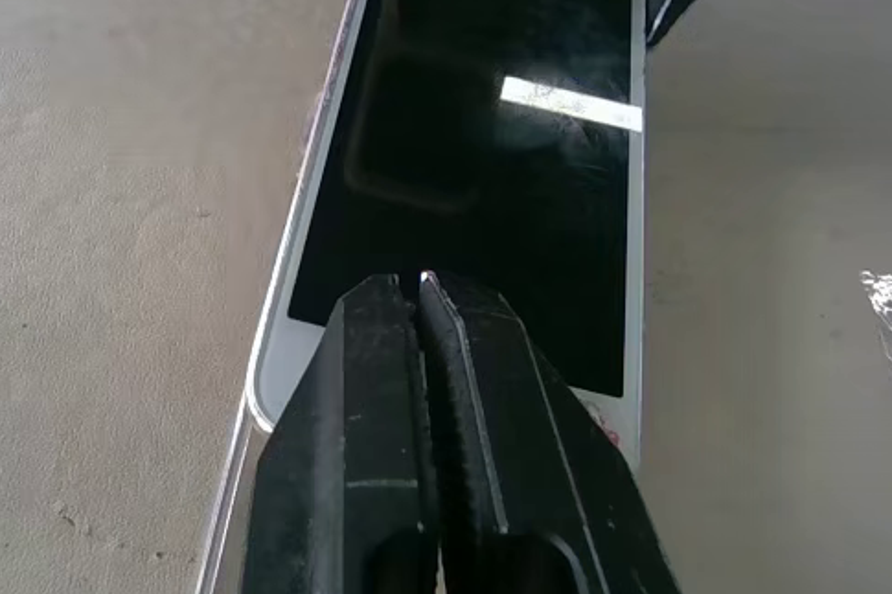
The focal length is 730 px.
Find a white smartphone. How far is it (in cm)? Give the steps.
Pixel: (477, 142)
Opposite edges: (310, 143), (641, 175)
Span in the image = sqrt((641 - 310)^2 + (175 - 143)^2) = 333 px
Real span ≈ 5.9 cm
Distance from the camera = focal length * real span / span in the image = 730 * 5.9 / 333 = 12.9 cm
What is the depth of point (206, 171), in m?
0.140
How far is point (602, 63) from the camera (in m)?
0.138
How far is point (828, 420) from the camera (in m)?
0.130
